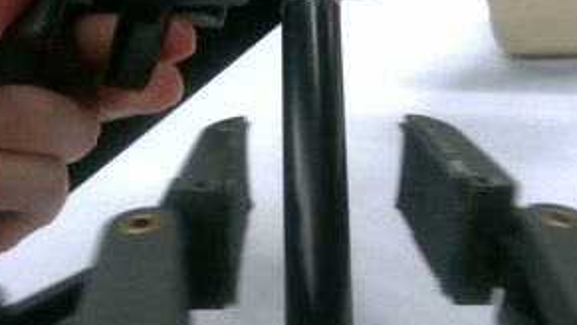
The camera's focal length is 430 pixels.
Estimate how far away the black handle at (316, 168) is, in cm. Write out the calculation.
True span: about 1.3 cm
Edges: (285, 169), (346, 168)
Apparent span = sqrt((346 - 285)^2 + (169 - 168)^2) = 61 px
Distance = focal length * true span / apparent span = 430 * 1.3 / 61 = 9.2 cm
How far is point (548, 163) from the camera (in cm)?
18.3
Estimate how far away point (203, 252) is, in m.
0.080
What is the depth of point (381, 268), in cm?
18.1
